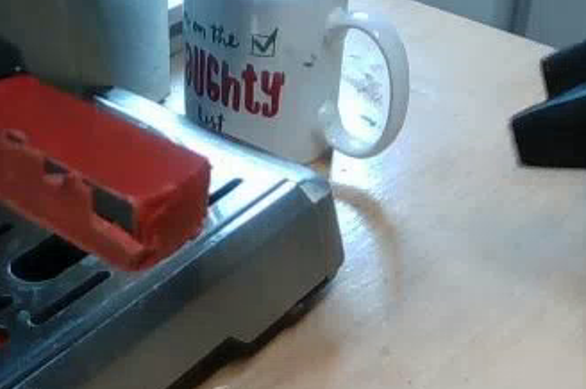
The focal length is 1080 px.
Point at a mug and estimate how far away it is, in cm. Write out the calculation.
Location: (267, 20)
Endpoints: (184, 48), (402, 48)
Apparent size = 402 − 184 = 218 px
Real size ≈ 10.6 cm
Depth = focal length × real size / apparent size = 1080 × 10.6 / 218 = 52.5 cm
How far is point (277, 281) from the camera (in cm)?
42.7
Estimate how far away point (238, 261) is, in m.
0.403
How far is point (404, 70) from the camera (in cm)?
50.9
